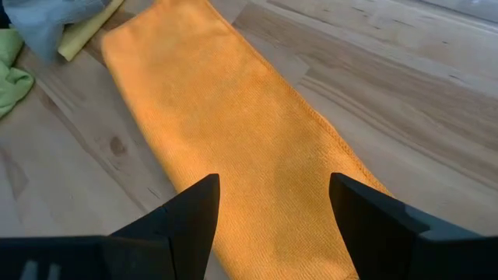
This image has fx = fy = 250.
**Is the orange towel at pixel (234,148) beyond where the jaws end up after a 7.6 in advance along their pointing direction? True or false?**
False

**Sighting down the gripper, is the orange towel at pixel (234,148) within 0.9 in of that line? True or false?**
False

